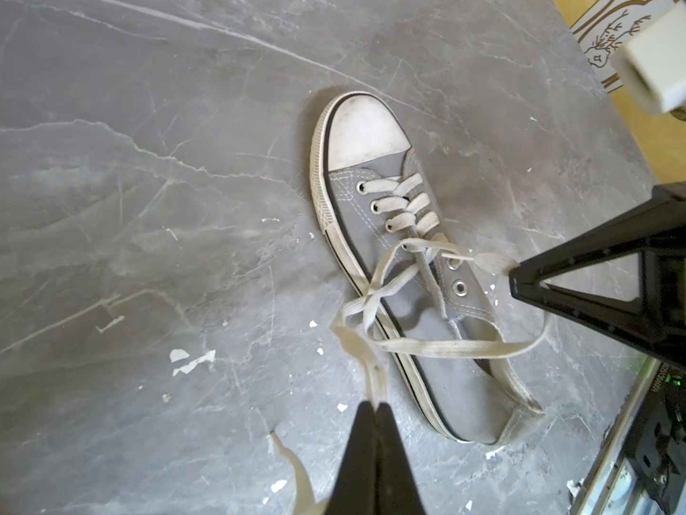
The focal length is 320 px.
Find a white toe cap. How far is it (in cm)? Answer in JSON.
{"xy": [368, 136], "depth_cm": 22.8}
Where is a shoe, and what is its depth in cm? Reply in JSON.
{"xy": [428, 312], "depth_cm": 22.2}
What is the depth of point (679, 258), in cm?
13.1
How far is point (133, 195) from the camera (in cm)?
20.0
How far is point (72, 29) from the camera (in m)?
0.21
